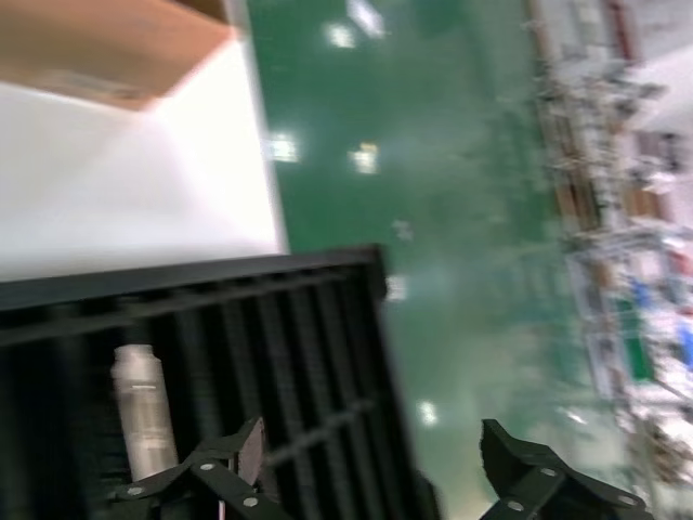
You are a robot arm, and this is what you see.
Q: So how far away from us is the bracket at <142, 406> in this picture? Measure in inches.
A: 9.5 in
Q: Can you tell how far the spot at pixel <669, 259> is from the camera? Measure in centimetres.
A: 526.0 cm
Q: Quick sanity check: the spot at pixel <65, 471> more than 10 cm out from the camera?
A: yep
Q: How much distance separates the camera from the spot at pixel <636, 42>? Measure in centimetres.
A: 531.3 cm
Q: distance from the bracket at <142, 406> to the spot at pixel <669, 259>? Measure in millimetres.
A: 6508 mm
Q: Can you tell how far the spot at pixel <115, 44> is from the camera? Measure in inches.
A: 12.8 in
